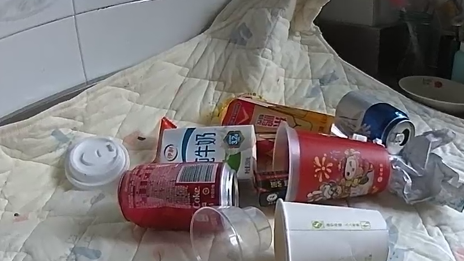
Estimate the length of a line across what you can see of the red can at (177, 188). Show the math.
Physical size ≈ 6.4 cm
Edges: (177, 163), (178, 229)
Size in pixels = √((178 - 177)² + (229 - 163)²) = 66 px
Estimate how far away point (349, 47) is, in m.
0.85
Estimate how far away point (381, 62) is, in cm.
82.4
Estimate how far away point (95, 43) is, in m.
0.45
